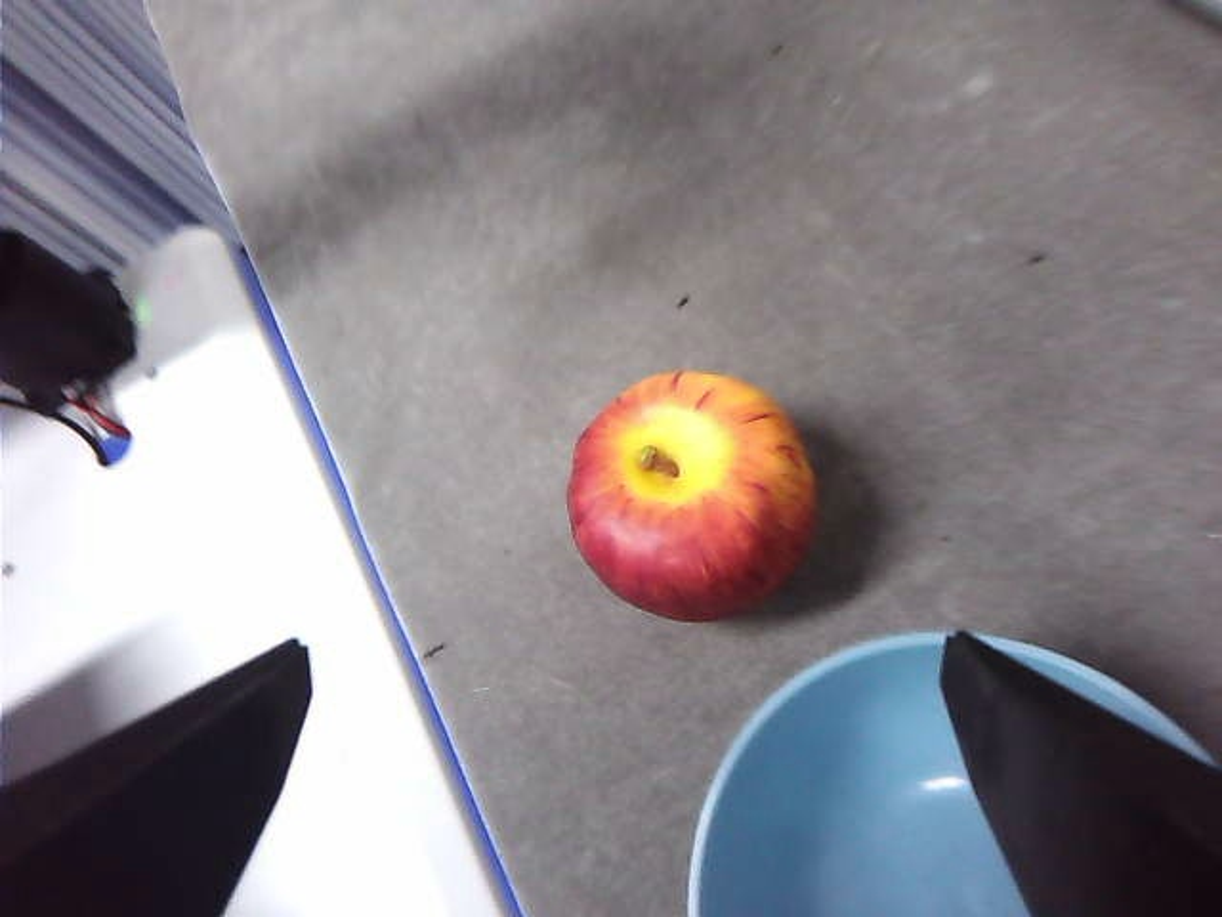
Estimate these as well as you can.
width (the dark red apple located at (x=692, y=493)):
7.0 cm
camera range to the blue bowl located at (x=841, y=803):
23.4 cm
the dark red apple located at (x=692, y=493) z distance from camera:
23.3 cm
